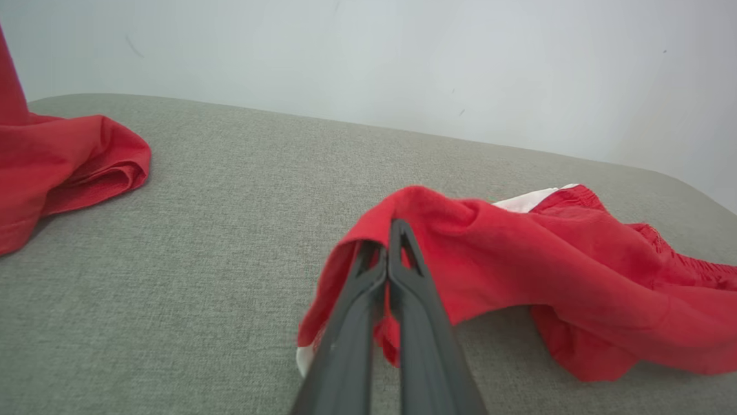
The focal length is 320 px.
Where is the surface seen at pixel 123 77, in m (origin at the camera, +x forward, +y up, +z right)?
(0.494, 0.206, -0.390)

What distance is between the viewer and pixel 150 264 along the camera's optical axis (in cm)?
17.9

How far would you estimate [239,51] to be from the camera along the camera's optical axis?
494mm

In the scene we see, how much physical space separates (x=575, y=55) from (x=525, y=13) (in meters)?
0.14

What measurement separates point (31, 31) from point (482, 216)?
2.236 ft

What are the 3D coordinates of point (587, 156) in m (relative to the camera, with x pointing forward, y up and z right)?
(0.686, 0.116, 0.496)

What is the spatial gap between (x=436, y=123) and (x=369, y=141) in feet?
0.94

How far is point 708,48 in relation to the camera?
0.57 metres

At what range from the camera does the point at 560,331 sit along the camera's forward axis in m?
0.17

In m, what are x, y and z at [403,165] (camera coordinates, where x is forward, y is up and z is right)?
(0.318, 0.042, 0.035)

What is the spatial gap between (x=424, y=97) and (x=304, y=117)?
268 mm

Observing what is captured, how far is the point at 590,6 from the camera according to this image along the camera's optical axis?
0.51 m

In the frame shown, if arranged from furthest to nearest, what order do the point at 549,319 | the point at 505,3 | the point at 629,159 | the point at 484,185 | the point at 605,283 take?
1. the point at 629,159
2. the point at 505,3
3. the point at 484,185
4. the point at 549,319
5. the point at 605,283

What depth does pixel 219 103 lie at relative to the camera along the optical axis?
534 mm

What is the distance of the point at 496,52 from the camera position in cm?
54.0

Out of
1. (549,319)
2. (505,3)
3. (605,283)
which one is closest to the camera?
(605,283)

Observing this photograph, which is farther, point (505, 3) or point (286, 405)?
point (505, 3)

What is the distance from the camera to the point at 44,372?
0.436 feet

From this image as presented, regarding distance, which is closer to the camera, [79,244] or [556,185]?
[79,244]

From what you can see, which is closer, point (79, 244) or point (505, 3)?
point (79, 244)

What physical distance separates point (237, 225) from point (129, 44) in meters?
0.46

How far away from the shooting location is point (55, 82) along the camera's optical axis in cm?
48.3

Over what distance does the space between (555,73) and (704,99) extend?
0.41 metres
